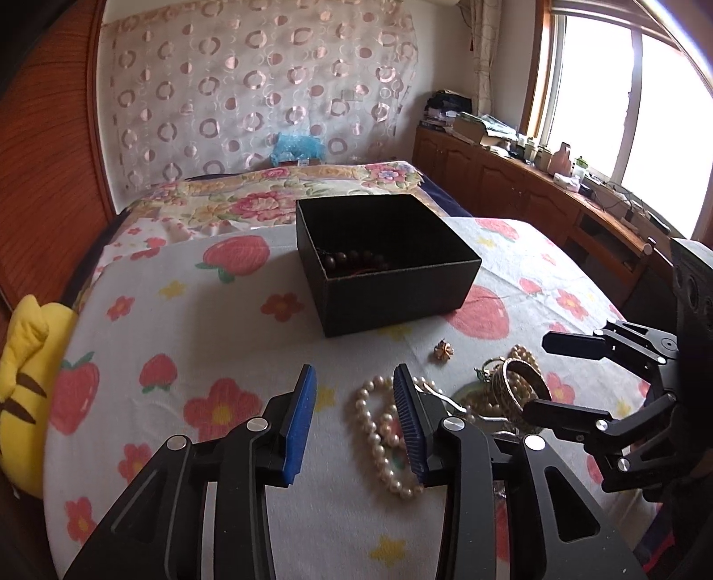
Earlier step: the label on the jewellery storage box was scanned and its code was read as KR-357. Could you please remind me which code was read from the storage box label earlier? The code read from the label was KR-357.
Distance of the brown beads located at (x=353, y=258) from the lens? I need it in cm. 26.6 centimetres
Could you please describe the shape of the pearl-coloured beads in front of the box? Small and round
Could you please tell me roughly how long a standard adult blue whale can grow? About 30 metres
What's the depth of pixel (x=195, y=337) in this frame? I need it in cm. 18.9 centimetres
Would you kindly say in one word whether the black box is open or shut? Open
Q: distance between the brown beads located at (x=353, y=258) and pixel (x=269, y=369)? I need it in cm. 13.5 centimetres
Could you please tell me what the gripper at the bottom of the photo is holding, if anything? The gripper at the bottom does not appear to be holding anything.
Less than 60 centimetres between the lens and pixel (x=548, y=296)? Yes
